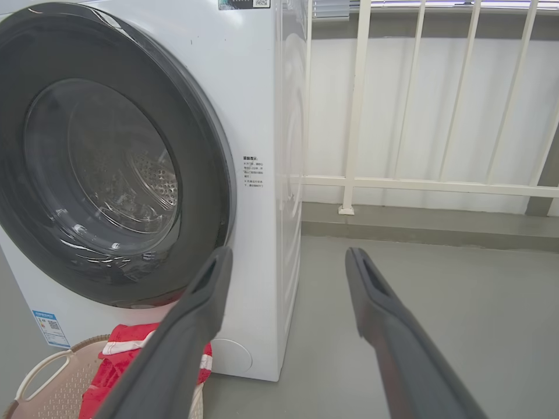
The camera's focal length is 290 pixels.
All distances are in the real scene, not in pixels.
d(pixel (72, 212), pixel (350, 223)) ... 104.5 cm
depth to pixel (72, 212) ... 56.8 cm
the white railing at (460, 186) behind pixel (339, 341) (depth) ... 55.5 cm
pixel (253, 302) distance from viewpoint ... 52.4 cm
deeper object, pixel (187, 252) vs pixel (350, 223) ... pixel (350, 223)
